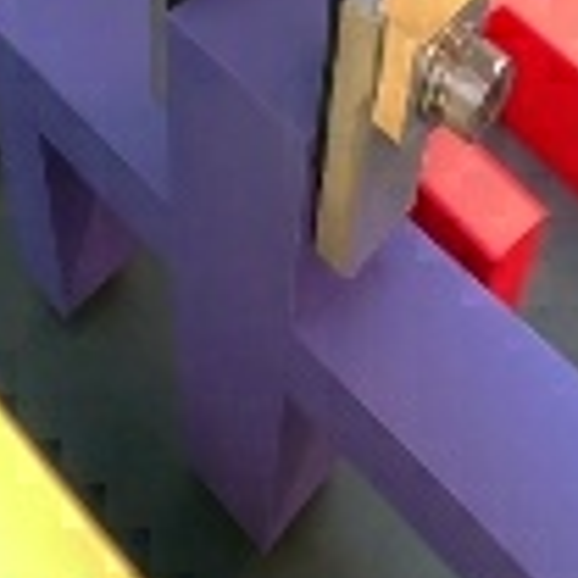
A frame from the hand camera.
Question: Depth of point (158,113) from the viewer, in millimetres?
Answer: The camera is 186 mm from point (158,113).

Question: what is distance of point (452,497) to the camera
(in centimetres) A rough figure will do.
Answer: 15 cm from the camera.

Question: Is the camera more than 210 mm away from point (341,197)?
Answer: No

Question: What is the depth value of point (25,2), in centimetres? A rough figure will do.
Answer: Close to 20 cm.

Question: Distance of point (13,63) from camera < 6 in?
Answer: No

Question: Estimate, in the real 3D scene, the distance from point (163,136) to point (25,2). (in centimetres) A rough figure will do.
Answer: roughly 5 cm

